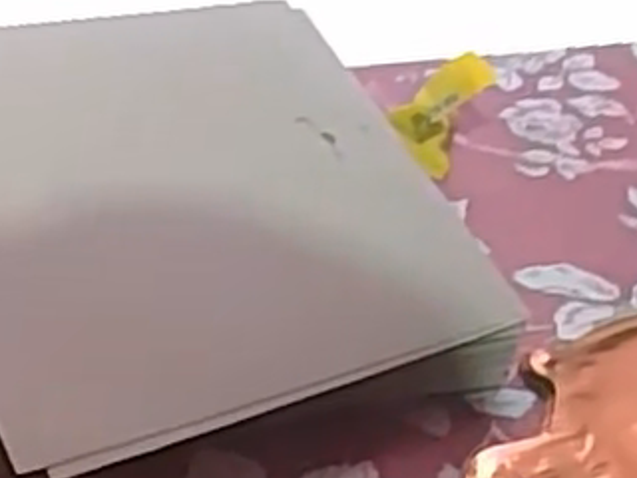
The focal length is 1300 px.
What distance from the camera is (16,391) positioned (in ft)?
1.190

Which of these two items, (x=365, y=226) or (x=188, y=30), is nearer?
(x=365, y=226)

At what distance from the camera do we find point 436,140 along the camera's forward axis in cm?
50.2

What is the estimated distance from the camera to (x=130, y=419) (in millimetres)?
364

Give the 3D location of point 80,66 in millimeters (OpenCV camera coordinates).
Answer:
(-93, -68, 503)

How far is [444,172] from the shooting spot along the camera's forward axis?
507mm

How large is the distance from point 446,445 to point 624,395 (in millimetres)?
61

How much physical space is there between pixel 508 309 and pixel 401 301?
0.116ft

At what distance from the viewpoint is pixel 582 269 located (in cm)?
48.3

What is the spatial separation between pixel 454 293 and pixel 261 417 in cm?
7.7

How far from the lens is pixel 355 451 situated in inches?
16.01

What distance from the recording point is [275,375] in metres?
0.387

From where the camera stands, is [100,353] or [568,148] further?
[568,148]

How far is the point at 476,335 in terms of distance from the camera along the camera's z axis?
16.30 inches

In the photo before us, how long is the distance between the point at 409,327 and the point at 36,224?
122 millimetres

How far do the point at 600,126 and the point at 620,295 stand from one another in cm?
10.0

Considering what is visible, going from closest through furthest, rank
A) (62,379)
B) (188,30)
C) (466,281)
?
(62,379) < (466,281) < (188,30)

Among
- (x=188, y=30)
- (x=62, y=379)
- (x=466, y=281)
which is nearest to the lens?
(x=62, y=379)

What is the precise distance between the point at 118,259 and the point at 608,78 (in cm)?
26.1

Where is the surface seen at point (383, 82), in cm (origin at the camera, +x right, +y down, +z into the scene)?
(2.7, -6.6, 55.8)

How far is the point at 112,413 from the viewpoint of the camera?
36.5 cm

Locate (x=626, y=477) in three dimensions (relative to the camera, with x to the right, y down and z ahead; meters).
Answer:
(0.092, 0.072, 0.407)

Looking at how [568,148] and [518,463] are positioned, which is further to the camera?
[568,148]
